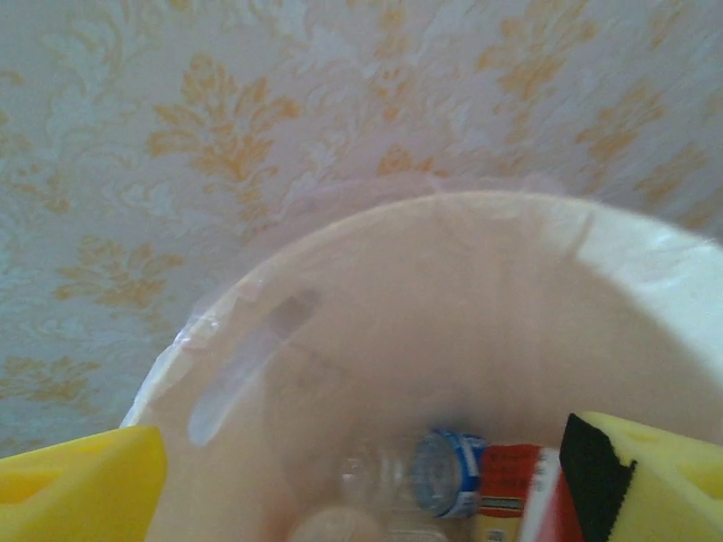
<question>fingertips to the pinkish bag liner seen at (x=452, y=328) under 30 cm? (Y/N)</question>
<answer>Y.</answer>
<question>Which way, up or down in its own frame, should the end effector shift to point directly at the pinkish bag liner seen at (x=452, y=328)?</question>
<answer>Down.</answer>
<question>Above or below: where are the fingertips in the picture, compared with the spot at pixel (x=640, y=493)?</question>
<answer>Above.</answer>
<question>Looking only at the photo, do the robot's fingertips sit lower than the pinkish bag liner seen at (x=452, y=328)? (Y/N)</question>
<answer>Y.</answer>
